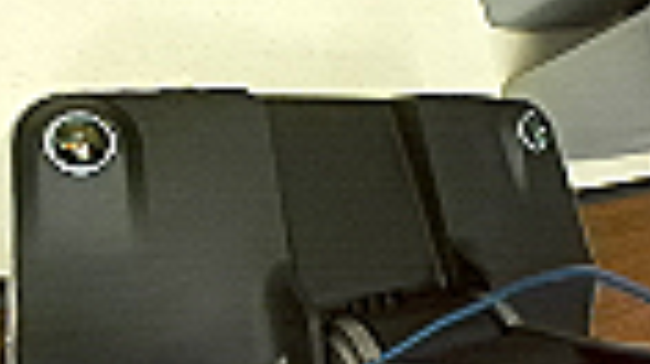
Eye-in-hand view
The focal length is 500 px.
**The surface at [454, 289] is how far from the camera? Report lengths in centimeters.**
Roughly 53.6 centimeters from the viewpoint.

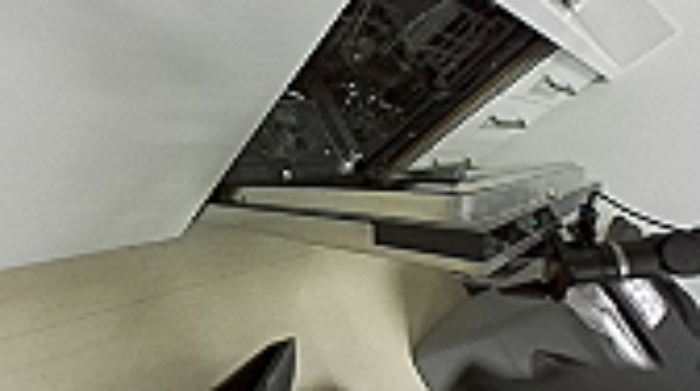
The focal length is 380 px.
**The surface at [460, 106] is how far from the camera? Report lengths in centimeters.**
Roughly 104.6 centimeters from the viewpoint.

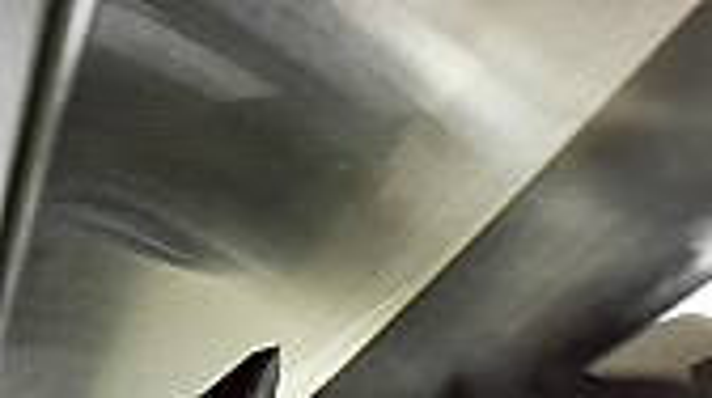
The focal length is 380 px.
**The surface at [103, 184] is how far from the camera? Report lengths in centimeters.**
Roughly 16.0 centimeters from the viewpoint.

